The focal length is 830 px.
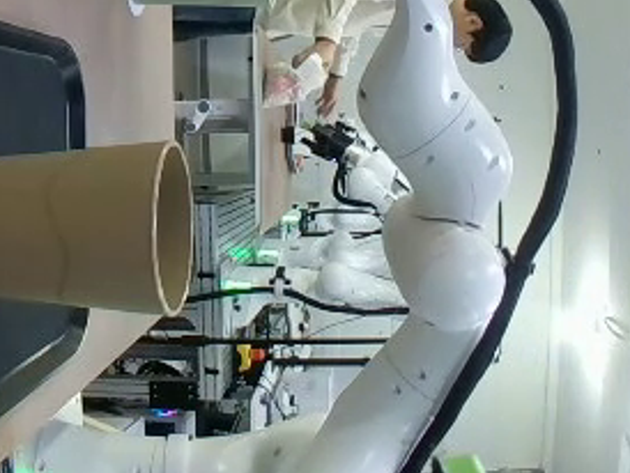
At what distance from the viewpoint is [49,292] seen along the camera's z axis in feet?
1.248

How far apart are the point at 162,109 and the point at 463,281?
51.3 centimetres

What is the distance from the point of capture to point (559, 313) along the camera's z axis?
484.7 cm

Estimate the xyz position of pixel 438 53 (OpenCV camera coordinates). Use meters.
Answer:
(0.110, -0.158, 0.714)

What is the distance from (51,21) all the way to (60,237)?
353mm

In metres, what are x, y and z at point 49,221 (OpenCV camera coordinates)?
(-0.119, -0.006, 0.361)

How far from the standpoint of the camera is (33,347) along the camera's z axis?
2.060 ft

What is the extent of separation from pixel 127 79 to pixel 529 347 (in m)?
4.367

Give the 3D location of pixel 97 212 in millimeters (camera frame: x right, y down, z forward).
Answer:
(-96, -10, 361)

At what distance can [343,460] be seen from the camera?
866mm

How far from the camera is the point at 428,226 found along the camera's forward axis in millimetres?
769

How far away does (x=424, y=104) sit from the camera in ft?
2.361

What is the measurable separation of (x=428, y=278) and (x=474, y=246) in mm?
51

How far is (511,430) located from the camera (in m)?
4.992

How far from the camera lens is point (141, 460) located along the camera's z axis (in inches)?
36.55

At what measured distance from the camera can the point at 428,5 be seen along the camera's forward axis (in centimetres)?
70.9

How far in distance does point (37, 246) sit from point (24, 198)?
2.3 centimetres
